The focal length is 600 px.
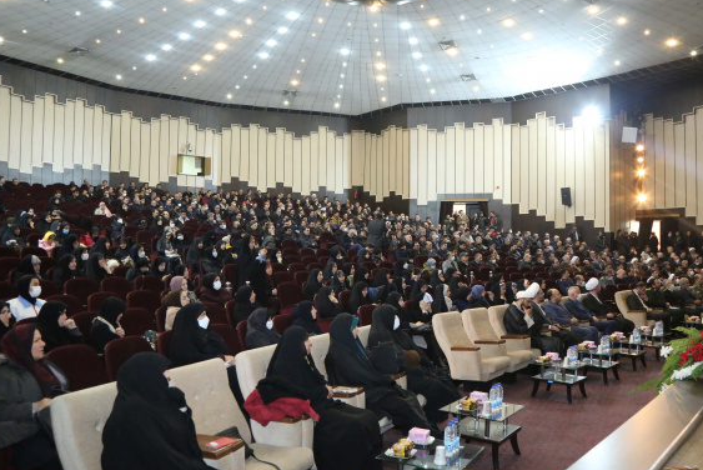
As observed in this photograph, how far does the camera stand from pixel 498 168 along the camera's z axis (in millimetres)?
22413

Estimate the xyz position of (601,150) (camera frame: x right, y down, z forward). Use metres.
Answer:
(8.24, -2.78, 19.74)

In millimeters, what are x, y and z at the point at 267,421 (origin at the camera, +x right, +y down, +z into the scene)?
(-542, 1210, 3926)

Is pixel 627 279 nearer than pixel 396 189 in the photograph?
Yes

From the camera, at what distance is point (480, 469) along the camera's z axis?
4410 millimetres

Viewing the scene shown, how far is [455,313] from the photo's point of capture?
7008 millimetres

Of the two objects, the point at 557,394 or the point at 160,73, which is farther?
the point at 160,73

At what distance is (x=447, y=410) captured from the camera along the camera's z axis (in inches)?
188

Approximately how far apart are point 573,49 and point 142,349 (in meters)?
16.0

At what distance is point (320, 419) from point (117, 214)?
11510mm

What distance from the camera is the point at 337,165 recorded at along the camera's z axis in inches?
995

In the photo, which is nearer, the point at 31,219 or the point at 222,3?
the point at 31,219

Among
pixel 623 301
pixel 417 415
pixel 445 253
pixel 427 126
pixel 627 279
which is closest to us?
pixel 417 415

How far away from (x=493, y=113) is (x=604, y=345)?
1646cm

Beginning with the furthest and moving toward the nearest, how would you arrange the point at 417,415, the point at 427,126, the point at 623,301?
the point at 427,126, the point at 623,301, the point at 417,415

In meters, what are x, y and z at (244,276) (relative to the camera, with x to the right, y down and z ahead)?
(-1.53, 0.59, 8.60)

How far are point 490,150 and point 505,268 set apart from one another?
9.43 meters

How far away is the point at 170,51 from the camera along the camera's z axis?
692 inches

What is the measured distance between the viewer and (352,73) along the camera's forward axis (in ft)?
65.3

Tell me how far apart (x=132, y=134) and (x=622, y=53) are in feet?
52.3

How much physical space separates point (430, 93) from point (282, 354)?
19013mm

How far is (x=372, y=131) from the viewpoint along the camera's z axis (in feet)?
82.2

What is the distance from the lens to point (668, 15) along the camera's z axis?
46.5 feet
